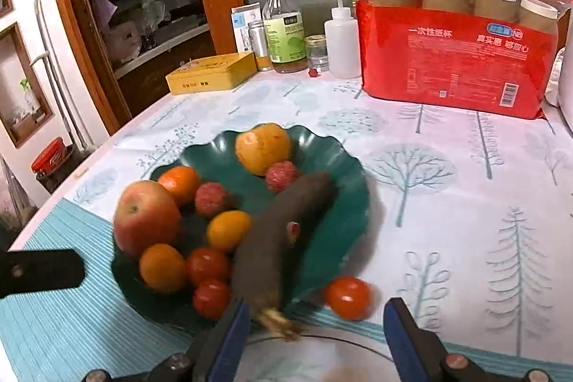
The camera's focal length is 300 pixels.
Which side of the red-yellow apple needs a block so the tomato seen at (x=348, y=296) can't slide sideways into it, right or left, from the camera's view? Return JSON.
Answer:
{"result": "right"}
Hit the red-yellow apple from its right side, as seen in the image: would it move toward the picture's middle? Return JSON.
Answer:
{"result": "no"}
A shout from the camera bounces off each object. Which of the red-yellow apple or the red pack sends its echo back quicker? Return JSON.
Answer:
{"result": "the red-yellow apple"}
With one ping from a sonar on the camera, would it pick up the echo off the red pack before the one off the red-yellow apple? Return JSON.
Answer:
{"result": "no"}
